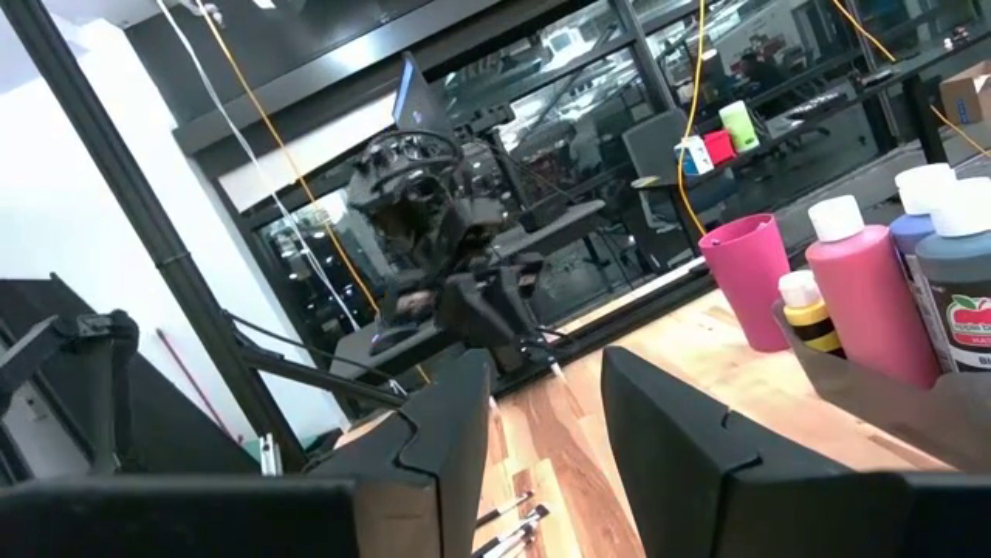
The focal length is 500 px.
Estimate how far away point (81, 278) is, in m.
3.31
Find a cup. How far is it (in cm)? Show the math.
Position in the image: (740, 247)
Endpoints: (734, 222), (776, 350)
Span in pixels = sqrt((776 - 734)^2 + (350 - 222)^2) = 135 px
Actual span ≈ 14.3 cm
Depth = focal length * actual span / span in pixels = 500 * 14.3 / 135 = 53.0 cm
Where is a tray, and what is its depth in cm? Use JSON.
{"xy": [937, 417], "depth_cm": 29.7}
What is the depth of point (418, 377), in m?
1.18
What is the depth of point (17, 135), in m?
3.17
